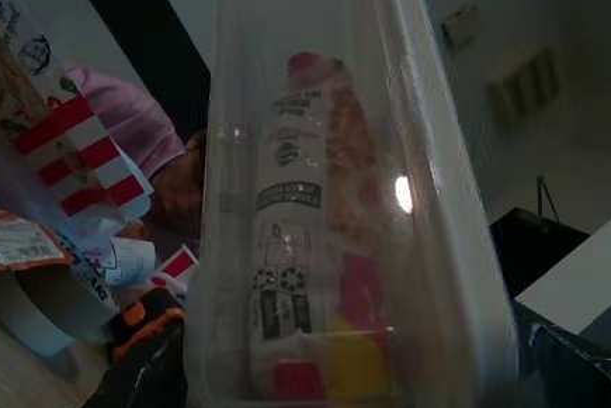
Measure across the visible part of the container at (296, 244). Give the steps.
Physical size ≈ 5.2 cm
Opposite edges: (195, 275), (476, 191)
Size in the image = sqrt((476 - 195)^2 + (275 - 191)^2) = 293 px
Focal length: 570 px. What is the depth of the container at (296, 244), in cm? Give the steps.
Distance from the camera = focal length * physical size / size in the image = 570 * 5.2 / 293 = 10.1 cm
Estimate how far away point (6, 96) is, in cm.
39.7
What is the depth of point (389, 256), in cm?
10.1
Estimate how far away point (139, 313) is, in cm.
54.5
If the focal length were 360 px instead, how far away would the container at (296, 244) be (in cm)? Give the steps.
Distance from the camera = focal length * physical size / size in the image = 360 * 5.2 / 293 = 6.4 cm
